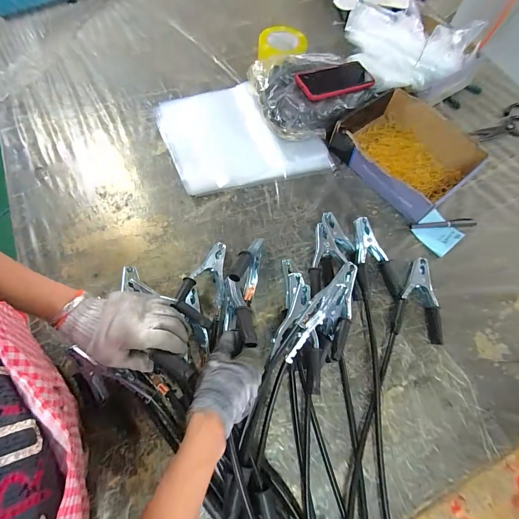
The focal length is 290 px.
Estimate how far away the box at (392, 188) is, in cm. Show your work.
Edge pixels: (357, 108), (450, 194)
True span across the view ≈ 26.4 cm
Span in the image = √((450 - 357)² + (194 - 108)²) = 127 px
Distance from the camera = focal length × true span / span in the image = 290 × 26.4 / 127 = 60.3 cm
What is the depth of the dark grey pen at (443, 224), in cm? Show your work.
Edge pixels: (409, 226), (476, 222)
True span across the view ≈ 13.1 cm
Span in the image = √((476 - 409)² + (226 - 222)²) = 67 px
Distance from the camera = focal length × true span / span in the image = 290 × 13.1 / 67 = 56.7 cm
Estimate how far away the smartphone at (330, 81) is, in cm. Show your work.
Edge pixels: (299, 89), (369, 73)
True span across the view ≈ 15.2 cm
Span in the image = √((369 - 299)² + (89 - 73)²) = 72 px
Distance from the camera = focal length × true span / span in the image = 290 × 15.2 / 72 = 61.2 cm
